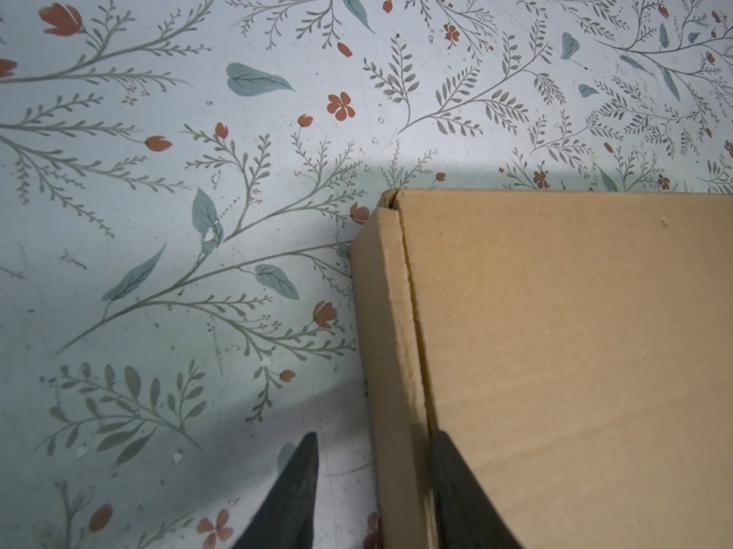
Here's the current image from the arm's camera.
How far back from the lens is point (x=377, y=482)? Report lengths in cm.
Maybe 13.9 cm.
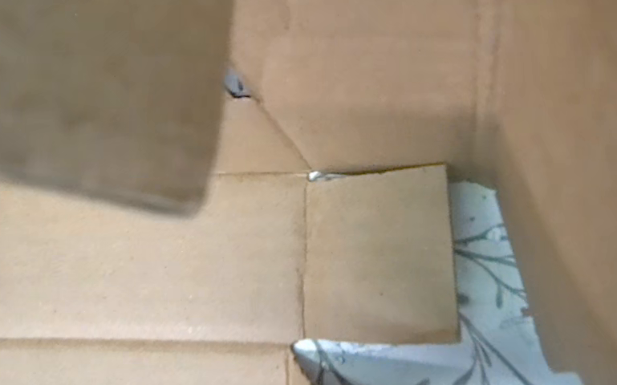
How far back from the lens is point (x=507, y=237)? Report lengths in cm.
Maybe 15.2 cm.
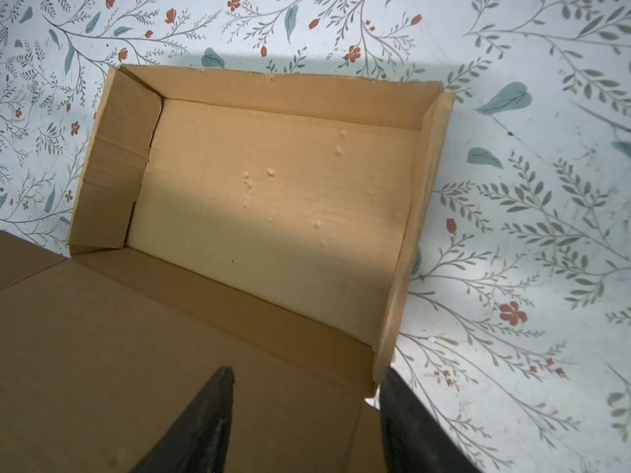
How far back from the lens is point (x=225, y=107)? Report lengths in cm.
Maybe 24.6 cm.
